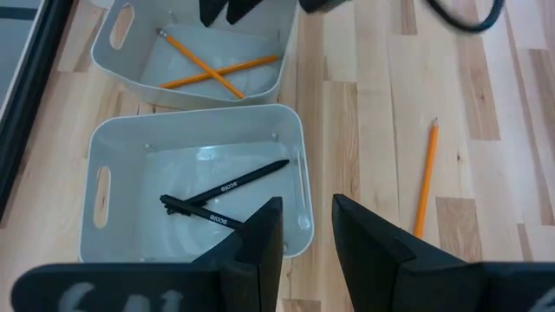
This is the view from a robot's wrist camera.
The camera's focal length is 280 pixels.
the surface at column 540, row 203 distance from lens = 322 millimetres
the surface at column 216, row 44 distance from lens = 377 millimetres
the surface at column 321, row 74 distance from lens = 368 millimetres
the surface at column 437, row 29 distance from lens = 391 millimetres
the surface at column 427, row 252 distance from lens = 62 millimetres
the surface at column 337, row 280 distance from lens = 297 millimetres
